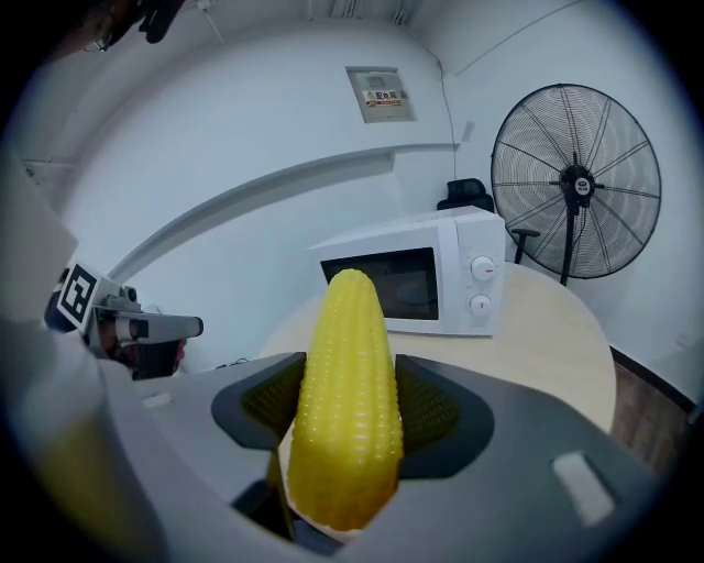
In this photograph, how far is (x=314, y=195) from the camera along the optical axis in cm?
114.2

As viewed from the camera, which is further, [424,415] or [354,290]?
[354,290]

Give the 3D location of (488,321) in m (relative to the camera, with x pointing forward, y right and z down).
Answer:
(0.274, 0.279, 0.093)

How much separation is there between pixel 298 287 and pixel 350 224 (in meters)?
0.65

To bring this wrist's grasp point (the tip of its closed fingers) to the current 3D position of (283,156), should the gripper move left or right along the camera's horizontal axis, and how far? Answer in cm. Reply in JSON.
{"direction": "left", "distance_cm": 43.1}

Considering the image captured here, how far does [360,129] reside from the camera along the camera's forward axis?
0.93m

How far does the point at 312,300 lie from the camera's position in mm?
757

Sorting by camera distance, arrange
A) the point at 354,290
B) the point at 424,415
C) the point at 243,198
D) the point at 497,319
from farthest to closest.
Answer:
the point at 243,198 > the point at 497,319 > the point at 354,290 > the point at 424,415

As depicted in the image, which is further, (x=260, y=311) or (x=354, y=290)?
(x=260, y=311)

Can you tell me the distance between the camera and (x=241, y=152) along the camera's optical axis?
2.701 ft

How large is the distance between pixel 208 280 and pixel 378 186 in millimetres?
1602

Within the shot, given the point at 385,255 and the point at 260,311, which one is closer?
the point at 385,255

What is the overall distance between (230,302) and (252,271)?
369 mm

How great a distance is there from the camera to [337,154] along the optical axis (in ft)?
3.14

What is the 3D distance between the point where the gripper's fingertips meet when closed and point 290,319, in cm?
59.7

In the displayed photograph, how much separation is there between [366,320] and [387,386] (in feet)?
0.12

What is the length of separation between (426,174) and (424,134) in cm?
32.5

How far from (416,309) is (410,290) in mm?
48

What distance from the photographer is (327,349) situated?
0.265ft

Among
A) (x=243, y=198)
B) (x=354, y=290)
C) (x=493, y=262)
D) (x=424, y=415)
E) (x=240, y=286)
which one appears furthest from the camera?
(x=240, y=286)

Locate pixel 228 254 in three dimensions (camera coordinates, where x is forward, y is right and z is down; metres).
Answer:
(1.128, -0.964, -0.169)

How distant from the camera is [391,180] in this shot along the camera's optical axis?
1212 millimetres

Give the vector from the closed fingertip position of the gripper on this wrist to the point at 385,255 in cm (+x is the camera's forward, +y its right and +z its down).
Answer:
(22.4, 7.7, -9.4)

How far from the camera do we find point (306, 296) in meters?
1.35

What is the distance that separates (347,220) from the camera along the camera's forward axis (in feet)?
4.07

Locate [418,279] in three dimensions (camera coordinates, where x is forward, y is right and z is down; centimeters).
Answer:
(32.0, 13.6, 0.8)

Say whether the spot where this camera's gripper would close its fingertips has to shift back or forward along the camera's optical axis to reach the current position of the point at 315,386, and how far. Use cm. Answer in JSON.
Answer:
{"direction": "back", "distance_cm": 3.8}
